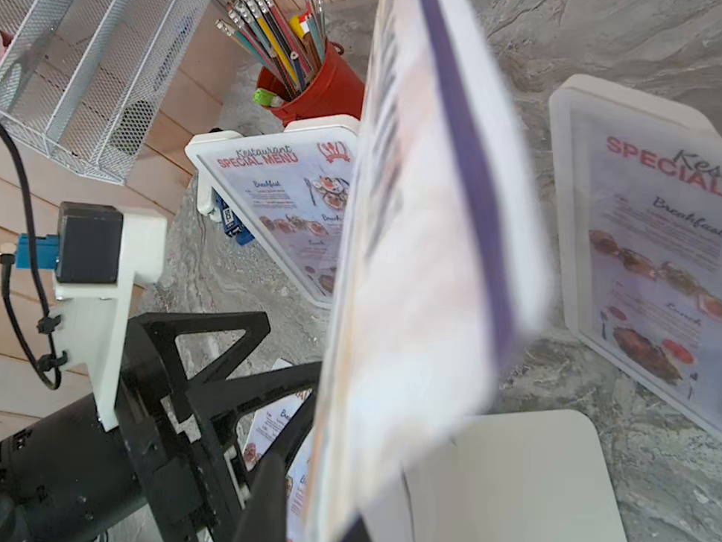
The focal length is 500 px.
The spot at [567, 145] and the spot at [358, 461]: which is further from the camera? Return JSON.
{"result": "spot at [567, 145]"}
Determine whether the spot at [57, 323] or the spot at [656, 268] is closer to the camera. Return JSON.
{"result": "spot at [57, 323]"}
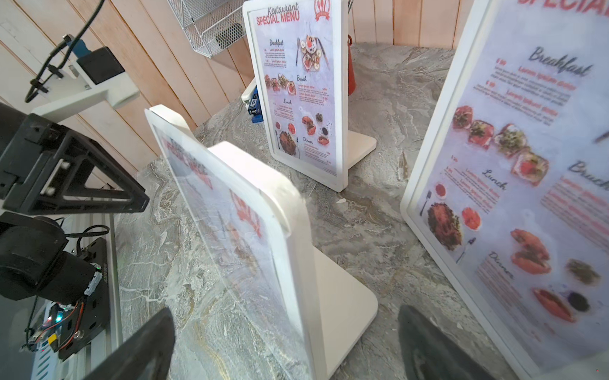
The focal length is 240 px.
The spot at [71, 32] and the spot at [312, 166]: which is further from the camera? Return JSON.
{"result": "spot at [71, 32]"}
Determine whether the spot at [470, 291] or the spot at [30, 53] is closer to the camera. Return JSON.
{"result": "spot at [470, 291]"}
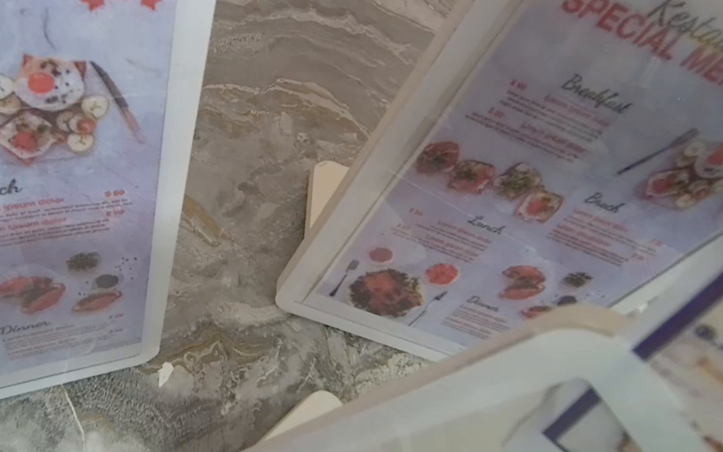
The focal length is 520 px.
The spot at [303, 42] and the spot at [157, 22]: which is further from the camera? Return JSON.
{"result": "spot at [303, 42]"}
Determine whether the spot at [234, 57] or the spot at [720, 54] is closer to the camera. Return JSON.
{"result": "spot at [720, 54]"}
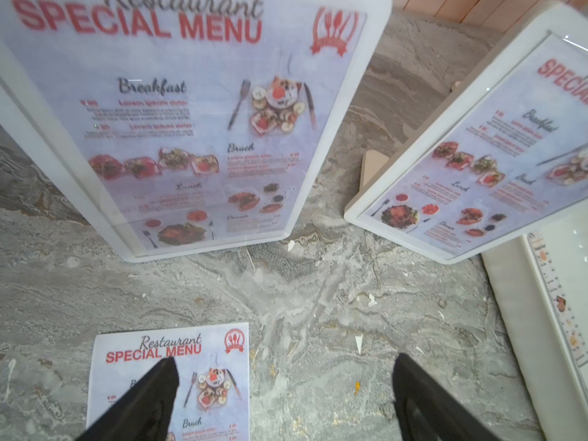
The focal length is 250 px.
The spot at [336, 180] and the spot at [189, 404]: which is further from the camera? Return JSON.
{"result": "spot at [336, 180]"}
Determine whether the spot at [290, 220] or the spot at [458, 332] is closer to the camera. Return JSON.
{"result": "spot at [290, 220]"}
